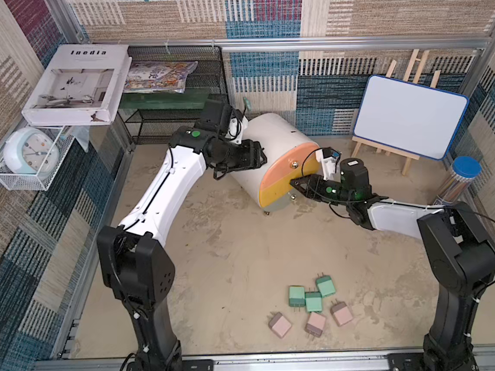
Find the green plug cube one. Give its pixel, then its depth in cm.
(324, 284), 87.2 cm
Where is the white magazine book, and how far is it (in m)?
(83, 85), 0.764 m
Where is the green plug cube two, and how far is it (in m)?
(296, 297), 0.844 m
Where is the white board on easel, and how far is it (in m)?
(417, 119), 0.994 m
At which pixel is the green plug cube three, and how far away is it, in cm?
(314, 299), 84.6 cm
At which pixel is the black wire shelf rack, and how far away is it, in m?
(147, 118), 1.169 m
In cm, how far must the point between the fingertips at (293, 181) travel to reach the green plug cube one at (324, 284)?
28.9
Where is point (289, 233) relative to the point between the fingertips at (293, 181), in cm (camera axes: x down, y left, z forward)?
15.7, 0.7, 5.3
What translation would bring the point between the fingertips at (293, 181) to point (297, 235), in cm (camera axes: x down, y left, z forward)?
16.3, -1.5, 5.2
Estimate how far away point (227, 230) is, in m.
0.999
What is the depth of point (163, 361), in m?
0.626
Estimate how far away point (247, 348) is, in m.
0.791
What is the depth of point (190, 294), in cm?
87.8
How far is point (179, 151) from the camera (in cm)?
58.4
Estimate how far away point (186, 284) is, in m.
0.899
